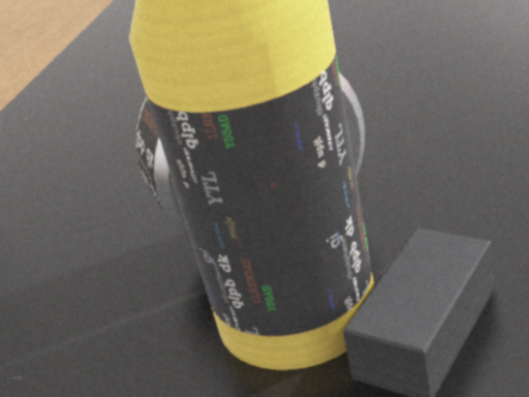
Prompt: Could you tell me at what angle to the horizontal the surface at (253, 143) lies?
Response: 90°.

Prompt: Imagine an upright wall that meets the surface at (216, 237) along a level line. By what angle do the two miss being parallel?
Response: 0°.

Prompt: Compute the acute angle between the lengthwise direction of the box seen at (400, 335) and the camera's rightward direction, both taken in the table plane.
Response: 57°.

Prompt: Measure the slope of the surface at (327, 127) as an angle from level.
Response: 90°.

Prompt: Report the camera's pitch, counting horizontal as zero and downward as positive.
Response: 32°.

